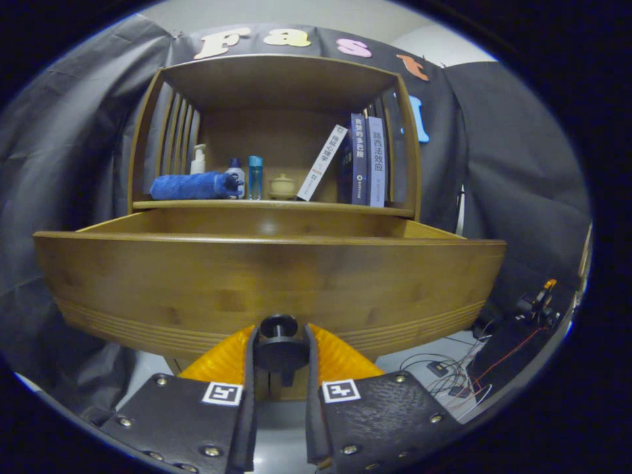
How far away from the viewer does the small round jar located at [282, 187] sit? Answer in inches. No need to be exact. around 23 inches
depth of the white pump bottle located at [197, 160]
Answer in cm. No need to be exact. around 54 centimetres
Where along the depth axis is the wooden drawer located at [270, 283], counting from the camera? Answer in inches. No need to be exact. around 6 inches
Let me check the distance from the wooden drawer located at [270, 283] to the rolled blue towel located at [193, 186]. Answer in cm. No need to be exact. around 33 centimetres
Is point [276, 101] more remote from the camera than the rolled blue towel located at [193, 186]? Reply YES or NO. YES
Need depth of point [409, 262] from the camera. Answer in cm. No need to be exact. around 17 centimetres
